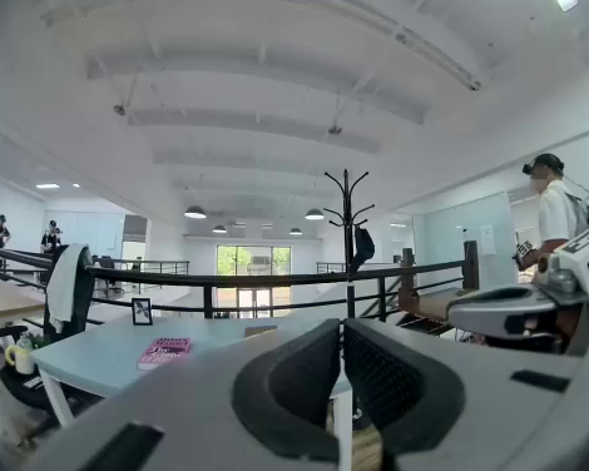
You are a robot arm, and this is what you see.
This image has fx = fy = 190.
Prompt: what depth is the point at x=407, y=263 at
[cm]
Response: 316 centimetres

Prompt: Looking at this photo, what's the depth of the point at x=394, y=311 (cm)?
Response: 151 centimetres

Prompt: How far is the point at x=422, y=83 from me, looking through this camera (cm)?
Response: 191 centimetres

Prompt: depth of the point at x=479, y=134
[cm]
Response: 164 centimetres

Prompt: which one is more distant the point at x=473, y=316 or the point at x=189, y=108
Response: The point at x=189, y=108

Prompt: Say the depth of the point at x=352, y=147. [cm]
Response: 381 centimetres

